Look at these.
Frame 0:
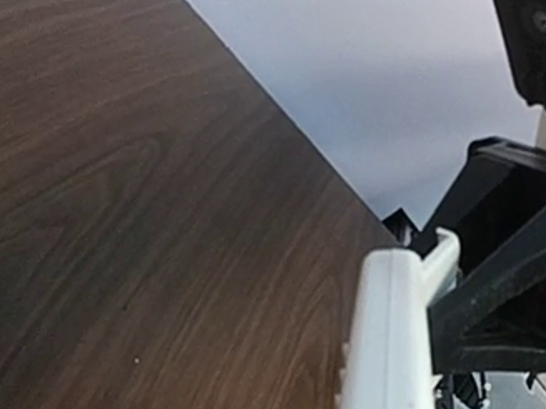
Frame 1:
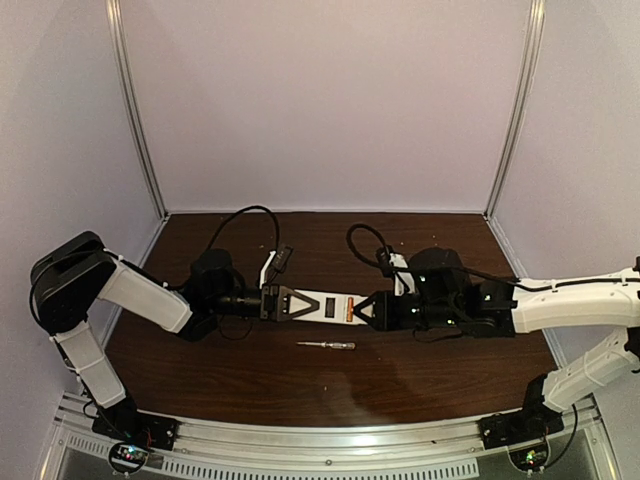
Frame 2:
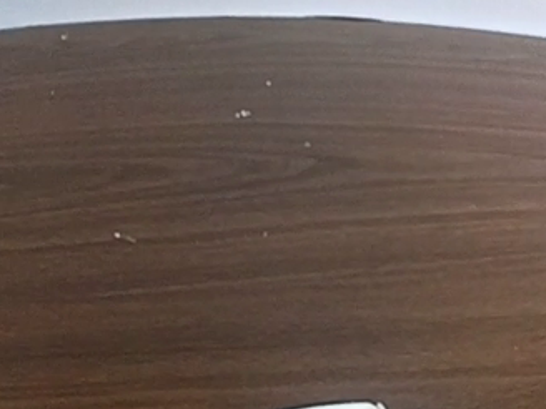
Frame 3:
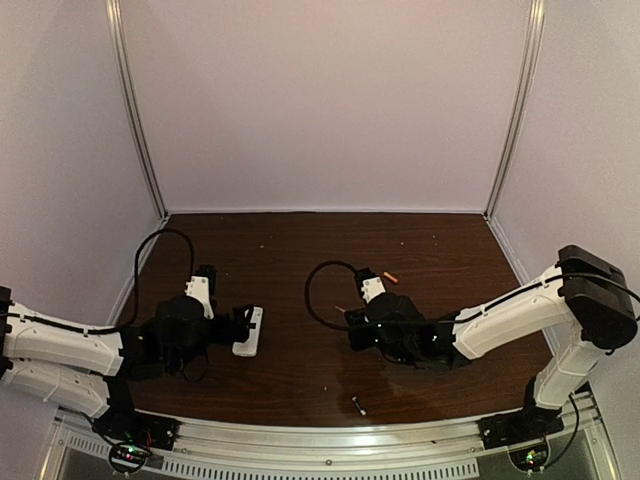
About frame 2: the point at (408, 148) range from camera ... 15.3 inches
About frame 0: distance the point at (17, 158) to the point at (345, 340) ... 11.2 inches
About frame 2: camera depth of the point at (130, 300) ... 11.0 inches
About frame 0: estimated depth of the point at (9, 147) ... 11.8 inches
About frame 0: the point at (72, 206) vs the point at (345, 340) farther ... the point at (345, 340)
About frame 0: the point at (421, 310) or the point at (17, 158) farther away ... the point at (17, 158)
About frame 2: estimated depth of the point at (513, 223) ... 13.3 inches
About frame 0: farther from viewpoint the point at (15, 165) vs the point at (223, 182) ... the point at (223, 182)
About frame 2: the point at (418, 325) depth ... 10.9 inches
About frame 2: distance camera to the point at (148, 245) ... 12.1 inches
